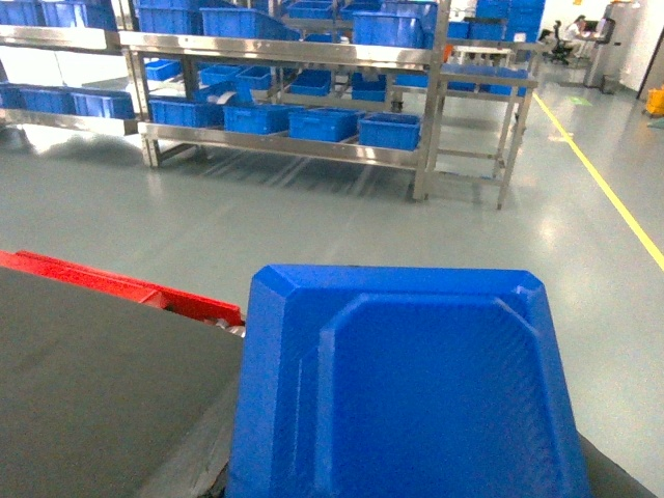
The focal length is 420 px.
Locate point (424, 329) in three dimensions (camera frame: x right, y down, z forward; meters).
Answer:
(0.013, 0.011, 0.064)

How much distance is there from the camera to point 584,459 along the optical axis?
6.7 centimetres

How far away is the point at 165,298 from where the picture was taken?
1.569ft

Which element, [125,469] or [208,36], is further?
[208,36]

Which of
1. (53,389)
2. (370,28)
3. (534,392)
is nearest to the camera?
(534,392)

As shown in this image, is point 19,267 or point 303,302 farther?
point 19,267

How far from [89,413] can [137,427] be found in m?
0.042

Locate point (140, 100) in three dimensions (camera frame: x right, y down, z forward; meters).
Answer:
(-1.367, -1.087, 2.831)

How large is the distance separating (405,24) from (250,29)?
88.0cm

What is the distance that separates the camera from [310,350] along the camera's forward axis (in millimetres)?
63

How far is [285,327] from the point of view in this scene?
2.49 inches

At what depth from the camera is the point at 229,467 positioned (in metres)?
0.066

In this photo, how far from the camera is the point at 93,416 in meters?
0.328

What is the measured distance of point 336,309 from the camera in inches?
2.53

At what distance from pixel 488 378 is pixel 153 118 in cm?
326.5

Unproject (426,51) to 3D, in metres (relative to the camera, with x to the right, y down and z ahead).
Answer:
(0.445, -1.097, 2.193)

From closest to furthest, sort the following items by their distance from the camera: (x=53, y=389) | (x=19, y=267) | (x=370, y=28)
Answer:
(x=53, y=389), (x=19, y=267), (x=370, y=28)

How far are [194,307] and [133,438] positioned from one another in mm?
173

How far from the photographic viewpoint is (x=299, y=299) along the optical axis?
63mm

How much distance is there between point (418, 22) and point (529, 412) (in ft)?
8.180

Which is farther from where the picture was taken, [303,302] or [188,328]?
[188,328]

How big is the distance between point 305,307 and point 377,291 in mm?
11

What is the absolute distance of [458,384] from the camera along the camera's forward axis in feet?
0.210
